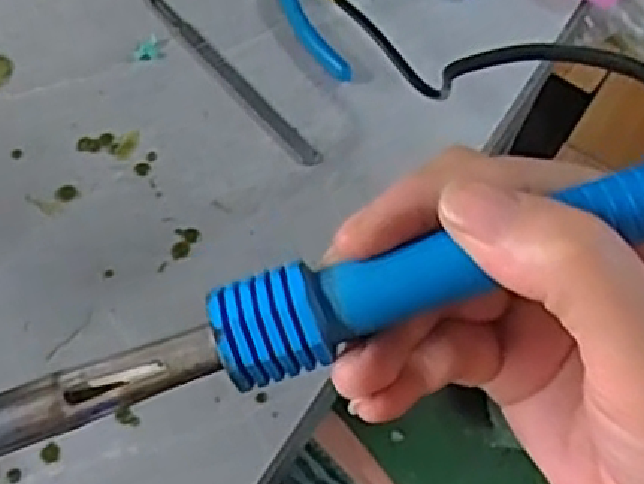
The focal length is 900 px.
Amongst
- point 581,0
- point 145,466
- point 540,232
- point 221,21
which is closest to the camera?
point 540,232

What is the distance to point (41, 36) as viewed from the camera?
0.438 meters

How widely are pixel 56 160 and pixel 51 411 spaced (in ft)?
0.701

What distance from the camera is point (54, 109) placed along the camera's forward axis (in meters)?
0.419

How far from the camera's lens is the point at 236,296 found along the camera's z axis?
0.686 feet

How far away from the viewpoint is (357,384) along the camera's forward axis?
208 mm

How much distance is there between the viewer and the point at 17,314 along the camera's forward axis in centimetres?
36.7

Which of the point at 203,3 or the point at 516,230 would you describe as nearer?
the point at 516,230

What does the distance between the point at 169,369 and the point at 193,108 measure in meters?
0.237

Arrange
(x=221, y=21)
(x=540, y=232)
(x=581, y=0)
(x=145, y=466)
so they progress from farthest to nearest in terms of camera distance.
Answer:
(x=581, y=0) → (x=221, y=21) → (x=145, y=466) → (x=540, y=232)

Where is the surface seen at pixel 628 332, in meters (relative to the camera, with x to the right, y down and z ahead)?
(0.063, 0.018, 0.190)

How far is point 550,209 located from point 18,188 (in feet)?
0.906

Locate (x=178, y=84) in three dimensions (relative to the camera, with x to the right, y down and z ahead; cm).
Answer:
(-7.1, -7.8, 43.6)

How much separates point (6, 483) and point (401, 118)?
0.242 m

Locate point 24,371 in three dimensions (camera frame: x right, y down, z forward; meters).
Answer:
(-0.119, 0.052, 0.356)

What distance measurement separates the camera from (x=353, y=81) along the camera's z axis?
0.453 m

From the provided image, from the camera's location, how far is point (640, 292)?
0.191m

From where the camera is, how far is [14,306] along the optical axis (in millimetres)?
369

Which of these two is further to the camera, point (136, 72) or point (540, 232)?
point (136, 72)

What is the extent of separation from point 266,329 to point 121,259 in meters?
0.196

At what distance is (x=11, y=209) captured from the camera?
391mm

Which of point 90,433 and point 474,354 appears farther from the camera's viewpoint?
point 90,433

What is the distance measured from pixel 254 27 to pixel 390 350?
11.46 inches
